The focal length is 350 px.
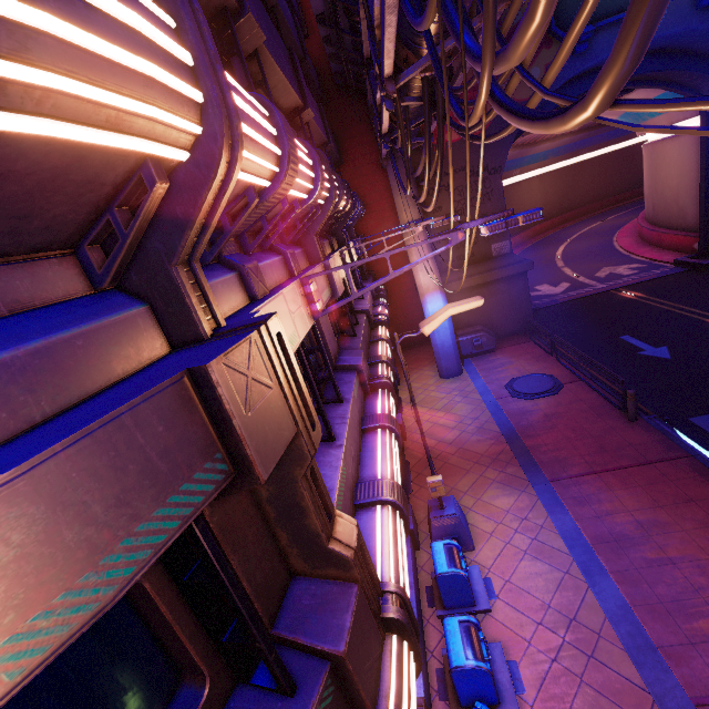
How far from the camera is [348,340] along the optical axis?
31.1 ft

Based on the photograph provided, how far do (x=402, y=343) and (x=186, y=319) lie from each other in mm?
21680

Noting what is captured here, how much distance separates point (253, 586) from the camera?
8.26 feet

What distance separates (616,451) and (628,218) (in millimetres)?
44812

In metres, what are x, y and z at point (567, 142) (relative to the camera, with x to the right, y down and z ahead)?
(28.72, -28.58, 47.75)

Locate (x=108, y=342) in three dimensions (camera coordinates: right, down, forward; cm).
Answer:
(-135, -6, 194)

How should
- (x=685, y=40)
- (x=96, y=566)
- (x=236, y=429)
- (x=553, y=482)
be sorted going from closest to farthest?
(x=96, y=566)
(x=236, y=429)
(x=553, y=482)
(x=685, y=40)

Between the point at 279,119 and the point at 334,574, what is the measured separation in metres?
4.00

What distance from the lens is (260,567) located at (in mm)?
2633

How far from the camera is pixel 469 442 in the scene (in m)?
12.7

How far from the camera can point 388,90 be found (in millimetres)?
7410

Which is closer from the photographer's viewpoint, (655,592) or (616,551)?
(655,592)

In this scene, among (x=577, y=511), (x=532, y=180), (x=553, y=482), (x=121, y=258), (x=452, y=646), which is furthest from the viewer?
(x=532, y=180)

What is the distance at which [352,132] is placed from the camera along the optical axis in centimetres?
1947

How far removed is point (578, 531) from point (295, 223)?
31.1 ft

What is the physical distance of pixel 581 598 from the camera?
283 inches

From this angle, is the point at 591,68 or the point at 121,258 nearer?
the point at 121,258

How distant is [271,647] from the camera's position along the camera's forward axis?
2240mm

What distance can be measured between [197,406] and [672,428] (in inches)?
538

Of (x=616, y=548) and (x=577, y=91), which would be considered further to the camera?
(x=577, y=91)

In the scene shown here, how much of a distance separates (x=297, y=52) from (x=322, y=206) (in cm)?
1097

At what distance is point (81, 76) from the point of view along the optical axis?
4.04 ft

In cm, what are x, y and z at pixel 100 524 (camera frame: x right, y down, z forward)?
(-97, 65, 136)
